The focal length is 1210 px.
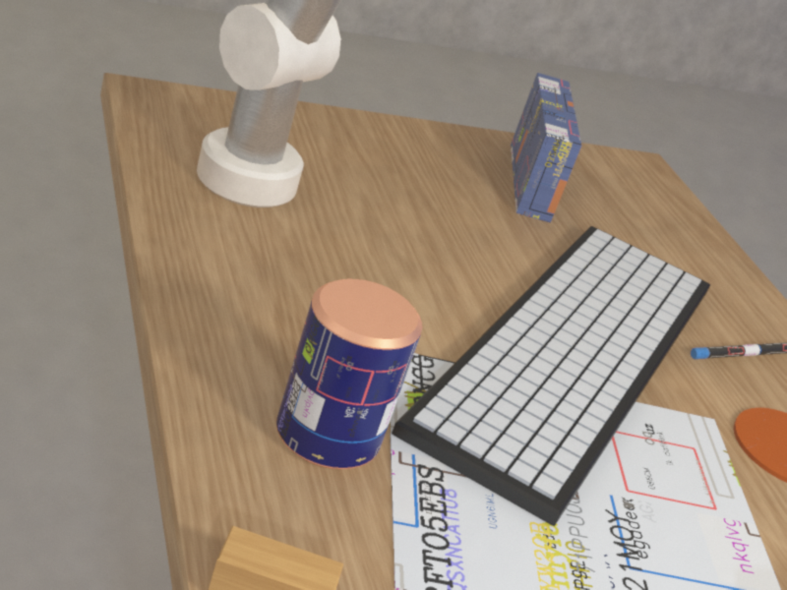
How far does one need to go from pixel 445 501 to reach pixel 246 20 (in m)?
0.44

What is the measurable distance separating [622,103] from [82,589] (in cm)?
253.0

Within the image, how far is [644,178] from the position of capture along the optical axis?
4.526ft

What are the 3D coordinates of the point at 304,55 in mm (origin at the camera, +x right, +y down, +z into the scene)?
(-75, -200, 1013)

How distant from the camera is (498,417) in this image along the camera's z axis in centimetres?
88.0

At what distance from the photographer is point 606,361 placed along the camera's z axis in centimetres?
98.7

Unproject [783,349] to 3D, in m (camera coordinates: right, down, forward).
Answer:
(0.359, 0.050, 1.114)

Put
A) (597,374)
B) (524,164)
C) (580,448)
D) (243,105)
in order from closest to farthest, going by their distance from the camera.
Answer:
1. (580,448)
2. (597,374)
3. (243,105)
4. (524,164)

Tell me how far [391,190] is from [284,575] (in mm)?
565

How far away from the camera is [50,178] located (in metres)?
2.36

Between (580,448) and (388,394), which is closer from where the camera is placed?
(388,394)

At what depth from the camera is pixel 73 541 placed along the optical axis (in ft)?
5.27

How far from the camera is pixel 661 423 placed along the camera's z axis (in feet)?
3.17

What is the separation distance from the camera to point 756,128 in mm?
3780

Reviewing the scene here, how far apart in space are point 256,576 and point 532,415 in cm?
29.3

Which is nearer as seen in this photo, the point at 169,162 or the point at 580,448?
the point at 580,448

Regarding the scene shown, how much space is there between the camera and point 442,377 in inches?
35.77
